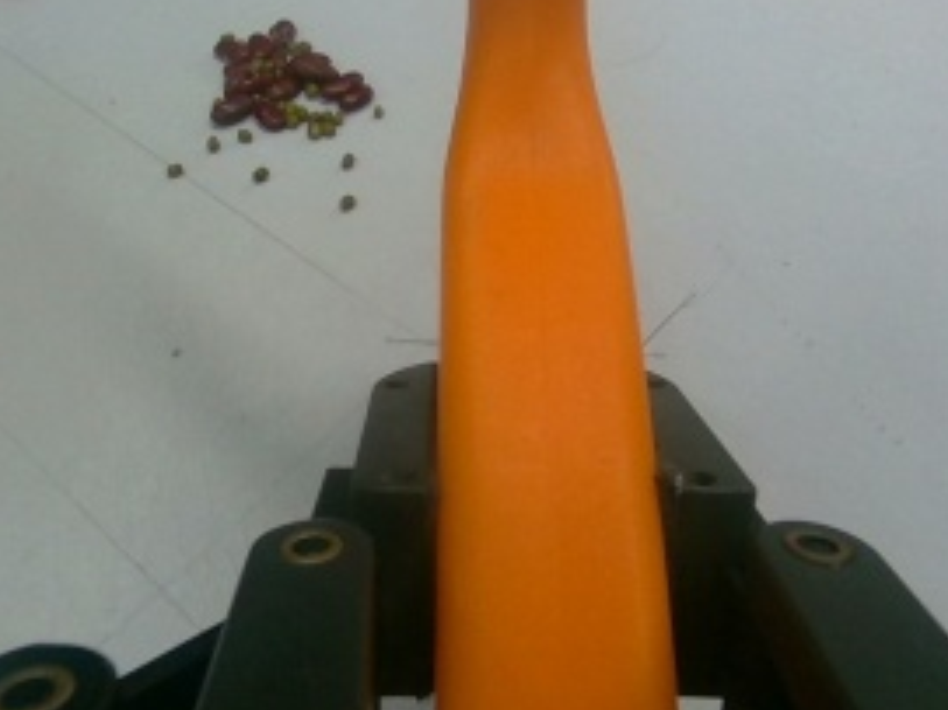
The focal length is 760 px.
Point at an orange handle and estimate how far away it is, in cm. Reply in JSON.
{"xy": [557, 708], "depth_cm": 6.9}
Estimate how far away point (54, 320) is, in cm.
21.4
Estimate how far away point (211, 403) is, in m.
0.200
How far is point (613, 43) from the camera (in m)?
0.292
